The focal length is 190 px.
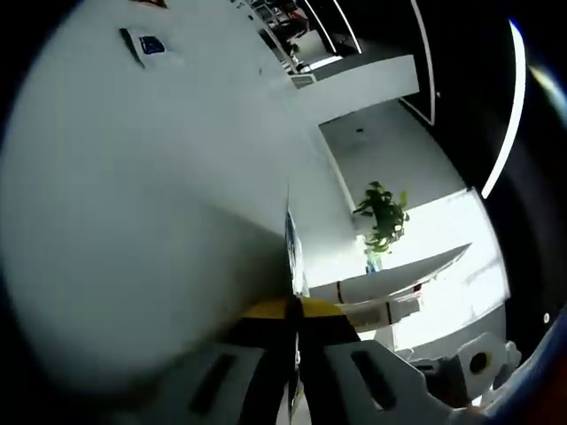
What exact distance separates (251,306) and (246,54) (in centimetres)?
42.5

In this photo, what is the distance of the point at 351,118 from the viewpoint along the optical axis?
3.291m

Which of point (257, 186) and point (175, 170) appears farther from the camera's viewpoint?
point (257, 186)

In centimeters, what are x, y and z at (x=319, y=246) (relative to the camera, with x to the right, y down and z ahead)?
(4.8, 5.1, 27.8)

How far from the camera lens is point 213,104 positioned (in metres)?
0.138

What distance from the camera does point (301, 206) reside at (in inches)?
10.25

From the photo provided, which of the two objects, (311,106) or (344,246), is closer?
(344,246)

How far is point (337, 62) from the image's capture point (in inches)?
86.00

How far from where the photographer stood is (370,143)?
2.901 m

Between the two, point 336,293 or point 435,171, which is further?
point 435,171

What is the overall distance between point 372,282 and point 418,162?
3.090m

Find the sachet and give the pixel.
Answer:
(290, 248)

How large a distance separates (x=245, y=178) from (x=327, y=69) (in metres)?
3.033

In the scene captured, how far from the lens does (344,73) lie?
2.028 meters

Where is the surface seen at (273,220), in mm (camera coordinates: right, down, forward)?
(-13, 8, 174)

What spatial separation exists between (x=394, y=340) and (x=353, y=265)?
2.082m

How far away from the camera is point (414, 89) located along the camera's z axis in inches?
80.85

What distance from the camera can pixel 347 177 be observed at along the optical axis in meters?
2.882
